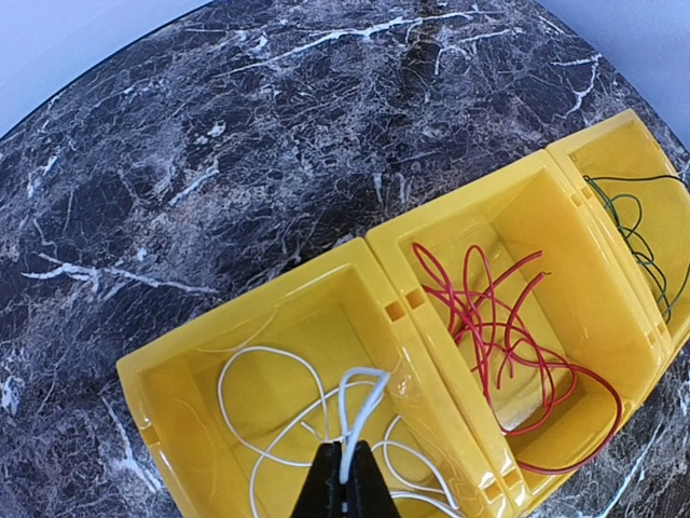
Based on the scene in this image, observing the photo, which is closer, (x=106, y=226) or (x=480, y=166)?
(x=106, y=226)

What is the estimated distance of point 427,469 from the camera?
0.191 m

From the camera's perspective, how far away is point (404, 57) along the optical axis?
0.971ft

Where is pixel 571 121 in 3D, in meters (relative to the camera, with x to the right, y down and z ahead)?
(0.227, -0.133, 0.289)

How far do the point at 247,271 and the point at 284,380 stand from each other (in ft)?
0.234

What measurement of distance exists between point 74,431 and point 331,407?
176mm

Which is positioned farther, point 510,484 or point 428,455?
point 428,455

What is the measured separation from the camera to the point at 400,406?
185 mm

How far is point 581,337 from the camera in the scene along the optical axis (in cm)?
19.7

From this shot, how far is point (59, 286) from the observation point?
21.7 centimetres

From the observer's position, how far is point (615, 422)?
15.9 cm

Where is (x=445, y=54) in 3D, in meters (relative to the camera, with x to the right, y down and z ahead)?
(0.103, -0.194, 0.302)

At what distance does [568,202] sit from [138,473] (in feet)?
0.978

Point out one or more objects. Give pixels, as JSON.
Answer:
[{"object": "white cable", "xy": [272, 350]}, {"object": "red cable", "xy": [464, 308]}]

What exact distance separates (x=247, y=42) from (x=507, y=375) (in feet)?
1.126

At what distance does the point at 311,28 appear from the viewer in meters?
0.304

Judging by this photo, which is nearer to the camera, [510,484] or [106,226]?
[510,484]

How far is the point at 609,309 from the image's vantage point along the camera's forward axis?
0.544 feet
